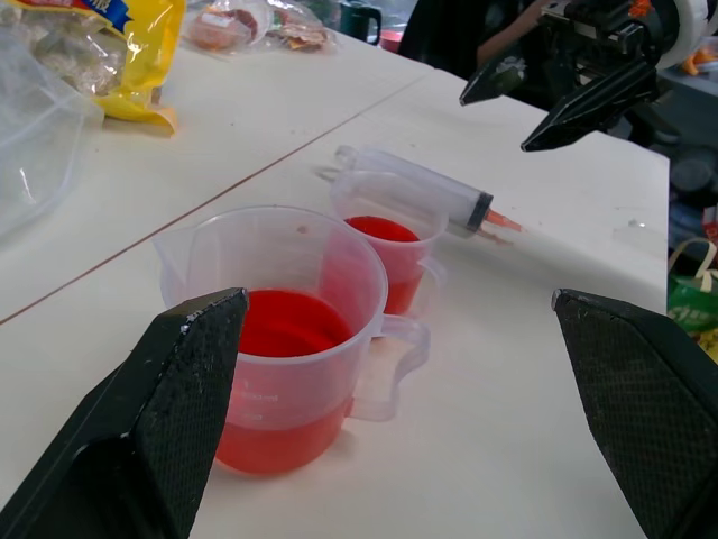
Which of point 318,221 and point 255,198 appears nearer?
point 318,221

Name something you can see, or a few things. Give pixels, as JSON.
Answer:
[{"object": "syringe", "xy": [422, 192]}]

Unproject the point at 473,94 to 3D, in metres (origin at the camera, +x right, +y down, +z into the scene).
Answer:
(0.076, -0.117, 0.288)

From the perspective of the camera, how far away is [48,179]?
340mm

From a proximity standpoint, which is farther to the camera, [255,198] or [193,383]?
[255,198]

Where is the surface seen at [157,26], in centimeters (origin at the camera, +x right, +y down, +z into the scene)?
(-18.6, -23.0, 40.7)

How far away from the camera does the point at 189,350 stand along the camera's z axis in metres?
0.070

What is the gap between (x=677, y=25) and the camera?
0.812ft

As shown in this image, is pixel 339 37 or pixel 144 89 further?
pixel 339 37

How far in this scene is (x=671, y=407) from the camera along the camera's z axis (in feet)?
0.206

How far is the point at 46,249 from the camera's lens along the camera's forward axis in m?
0.298

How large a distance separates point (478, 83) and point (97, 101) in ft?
1.084

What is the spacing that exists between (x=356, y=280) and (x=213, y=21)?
0.512 m

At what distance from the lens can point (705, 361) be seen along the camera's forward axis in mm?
64

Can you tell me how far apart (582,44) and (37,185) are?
0.388 m

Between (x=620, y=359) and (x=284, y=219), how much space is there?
0.171m

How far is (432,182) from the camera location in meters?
0.441

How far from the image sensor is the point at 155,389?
6.1cm
